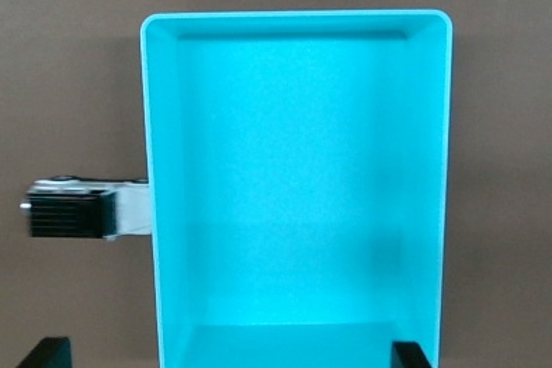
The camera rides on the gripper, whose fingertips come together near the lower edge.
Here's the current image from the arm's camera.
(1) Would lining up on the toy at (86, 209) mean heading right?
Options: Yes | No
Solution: No
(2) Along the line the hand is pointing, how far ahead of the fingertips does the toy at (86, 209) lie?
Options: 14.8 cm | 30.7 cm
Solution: 30.7 cm
